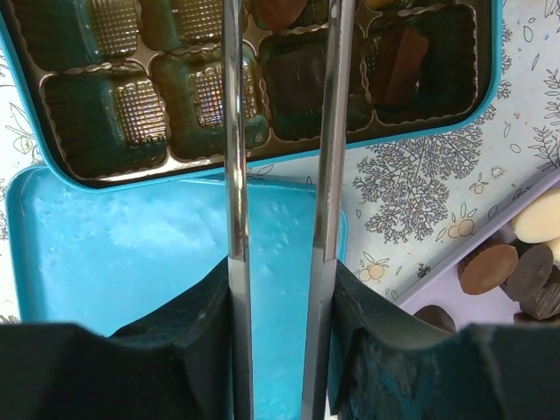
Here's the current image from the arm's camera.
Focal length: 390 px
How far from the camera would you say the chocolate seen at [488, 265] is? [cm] Around 21.6 cm.
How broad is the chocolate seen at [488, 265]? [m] Probably around 0.026 m.
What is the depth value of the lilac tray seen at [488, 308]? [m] Roughly 0.247 m.
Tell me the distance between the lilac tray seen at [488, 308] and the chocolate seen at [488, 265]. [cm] 4.8 cm
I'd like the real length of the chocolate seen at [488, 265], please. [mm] Around 36 mm, longest side.
